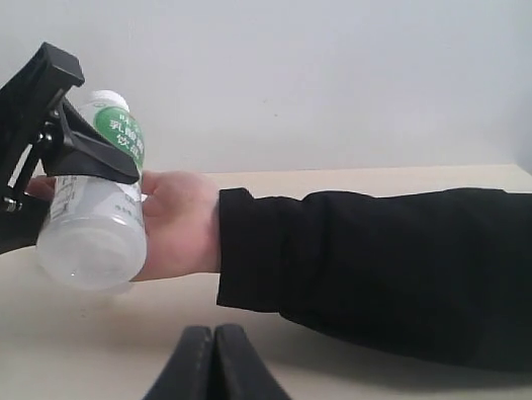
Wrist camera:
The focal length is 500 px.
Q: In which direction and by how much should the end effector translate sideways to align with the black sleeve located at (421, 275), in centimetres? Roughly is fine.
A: Right by 14 cm.
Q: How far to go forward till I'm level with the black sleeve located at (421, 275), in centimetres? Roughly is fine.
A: 19 cm.
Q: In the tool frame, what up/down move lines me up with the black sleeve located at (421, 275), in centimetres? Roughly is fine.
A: Down by 7 cm.
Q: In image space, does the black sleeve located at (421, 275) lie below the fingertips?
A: No.
